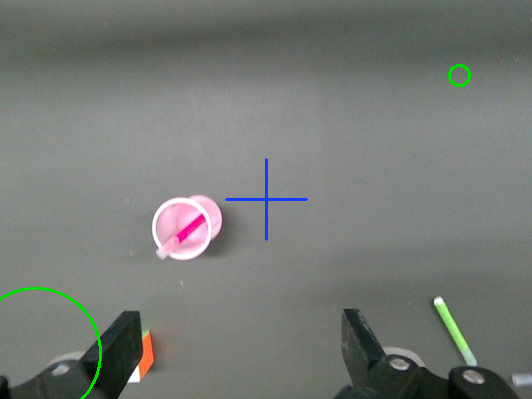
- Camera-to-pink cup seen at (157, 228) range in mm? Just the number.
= 509
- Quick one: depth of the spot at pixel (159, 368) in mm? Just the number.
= 631
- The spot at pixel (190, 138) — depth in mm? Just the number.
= 588
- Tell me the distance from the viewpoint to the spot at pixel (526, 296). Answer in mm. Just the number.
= 571
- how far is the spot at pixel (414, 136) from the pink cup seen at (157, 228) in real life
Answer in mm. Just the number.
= 433
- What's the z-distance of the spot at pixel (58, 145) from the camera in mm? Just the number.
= 606
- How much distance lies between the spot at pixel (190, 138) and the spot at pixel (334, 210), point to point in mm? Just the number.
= 276
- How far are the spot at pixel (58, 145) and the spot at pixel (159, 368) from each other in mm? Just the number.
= 447
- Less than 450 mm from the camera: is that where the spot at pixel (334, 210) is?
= No.
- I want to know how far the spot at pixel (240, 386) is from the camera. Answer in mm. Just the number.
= 623
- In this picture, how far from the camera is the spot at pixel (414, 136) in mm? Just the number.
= 561
